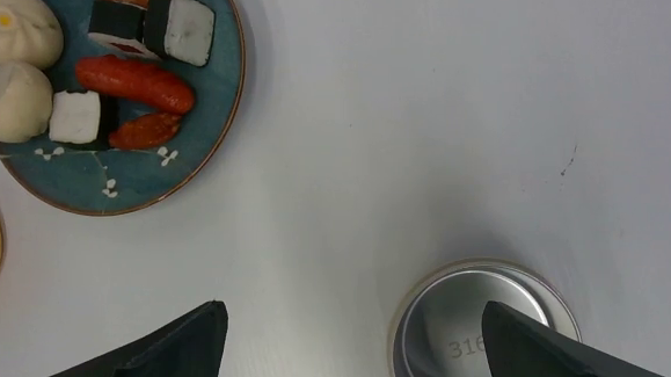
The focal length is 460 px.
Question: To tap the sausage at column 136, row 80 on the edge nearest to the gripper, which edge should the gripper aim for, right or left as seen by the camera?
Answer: Right

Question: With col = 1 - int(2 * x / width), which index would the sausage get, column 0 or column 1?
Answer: Column 1

